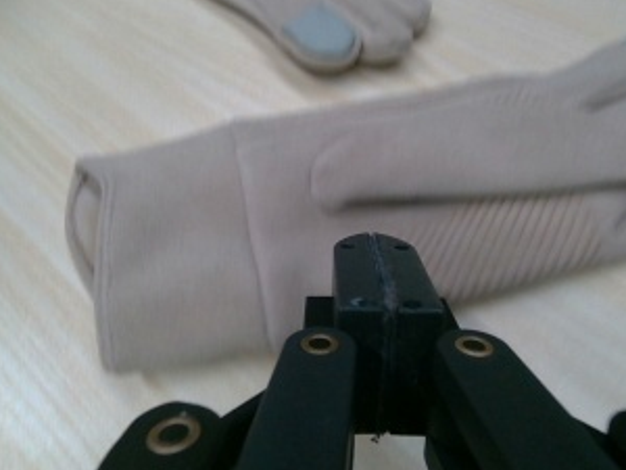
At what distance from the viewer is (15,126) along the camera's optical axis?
7.09 inches

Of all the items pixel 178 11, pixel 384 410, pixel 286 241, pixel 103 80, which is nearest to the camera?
pixel 384 410

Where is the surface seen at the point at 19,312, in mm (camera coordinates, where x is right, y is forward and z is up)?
(-90, 140, -24)

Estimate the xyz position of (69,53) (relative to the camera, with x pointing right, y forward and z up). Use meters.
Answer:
(-0.106, 0.200, 0.080)

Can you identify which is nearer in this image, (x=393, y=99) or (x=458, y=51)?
(x=393, y=99)

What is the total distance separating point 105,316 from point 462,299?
0.097 metres

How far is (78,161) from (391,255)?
0.127 m

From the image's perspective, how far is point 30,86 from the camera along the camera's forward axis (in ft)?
0.626

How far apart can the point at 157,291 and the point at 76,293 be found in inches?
1.31

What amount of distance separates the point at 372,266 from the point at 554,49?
0.536 ft

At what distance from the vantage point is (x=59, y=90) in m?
0.189

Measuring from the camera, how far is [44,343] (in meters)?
0.135

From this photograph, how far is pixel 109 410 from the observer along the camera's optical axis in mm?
124

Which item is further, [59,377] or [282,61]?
[282,61]

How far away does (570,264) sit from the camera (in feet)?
0.436

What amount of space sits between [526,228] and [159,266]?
0.105 m

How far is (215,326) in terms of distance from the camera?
4.25 inches

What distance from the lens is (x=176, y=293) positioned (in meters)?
0.115

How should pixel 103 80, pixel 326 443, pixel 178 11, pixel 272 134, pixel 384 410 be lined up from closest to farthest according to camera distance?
1. pixel 326 443
2. pixel 384 410
3. pixel 272 134
4. pixel 103 80
5. pixel 178 11

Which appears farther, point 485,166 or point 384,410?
point 485,166

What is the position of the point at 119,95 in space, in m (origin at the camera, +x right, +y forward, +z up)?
(-0.078, 0.186, 0.057)

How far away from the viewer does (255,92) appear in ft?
0.602

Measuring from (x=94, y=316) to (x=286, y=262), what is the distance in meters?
0.064
